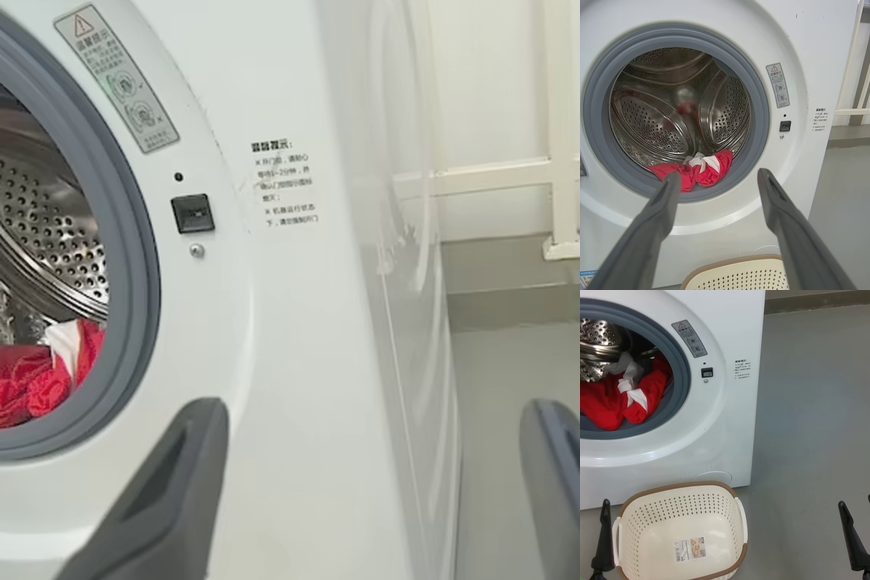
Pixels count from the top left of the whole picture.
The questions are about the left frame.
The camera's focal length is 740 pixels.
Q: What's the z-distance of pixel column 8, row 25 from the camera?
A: 15.5 inches
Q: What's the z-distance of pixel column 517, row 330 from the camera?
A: 44.9 inches
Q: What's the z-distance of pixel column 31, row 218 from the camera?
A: 30.8 inches
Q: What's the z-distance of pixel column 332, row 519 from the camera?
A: 18.1 inches
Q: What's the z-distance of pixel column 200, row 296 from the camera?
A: 17.2 inches
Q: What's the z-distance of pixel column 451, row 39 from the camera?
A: 41.9 inches
